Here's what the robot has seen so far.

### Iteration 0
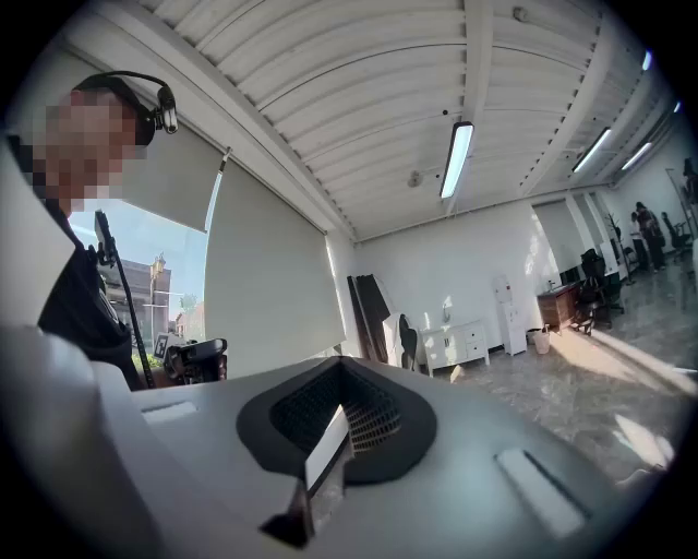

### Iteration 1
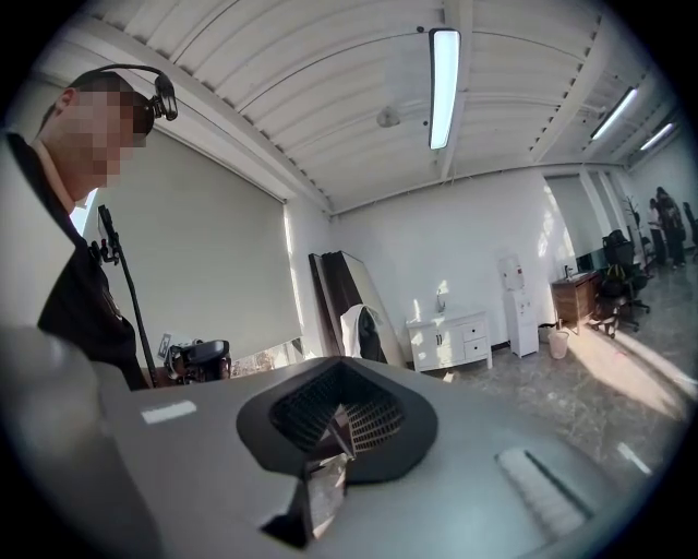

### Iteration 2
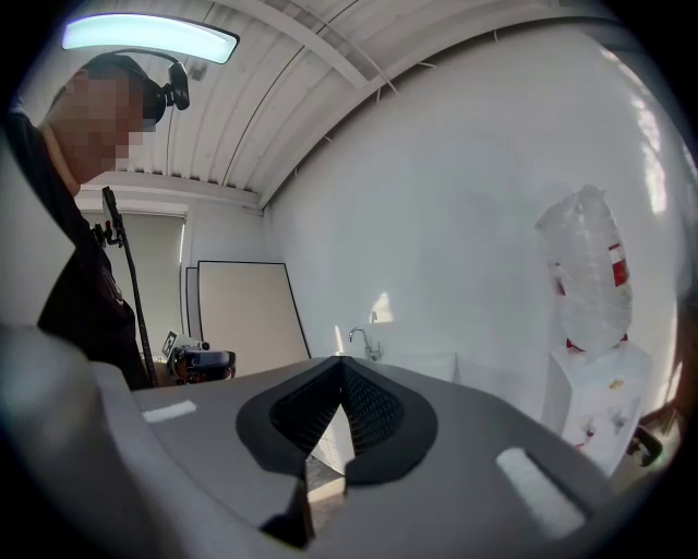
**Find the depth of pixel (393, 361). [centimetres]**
96

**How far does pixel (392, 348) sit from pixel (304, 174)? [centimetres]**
188

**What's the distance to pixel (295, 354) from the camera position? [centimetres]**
147

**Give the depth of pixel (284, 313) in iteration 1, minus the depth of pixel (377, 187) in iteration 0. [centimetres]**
-71

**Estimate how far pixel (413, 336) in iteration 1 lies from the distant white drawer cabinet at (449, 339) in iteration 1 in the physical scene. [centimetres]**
45

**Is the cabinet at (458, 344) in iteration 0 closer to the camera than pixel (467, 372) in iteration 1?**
No.

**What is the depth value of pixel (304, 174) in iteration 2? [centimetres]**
164

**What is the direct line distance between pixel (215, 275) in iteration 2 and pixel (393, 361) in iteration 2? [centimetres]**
162

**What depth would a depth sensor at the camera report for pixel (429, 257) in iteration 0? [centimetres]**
299

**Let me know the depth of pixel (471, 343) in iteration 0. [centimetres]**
206

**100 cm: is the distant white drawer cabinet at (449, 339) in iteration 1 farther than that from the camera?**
Yes.

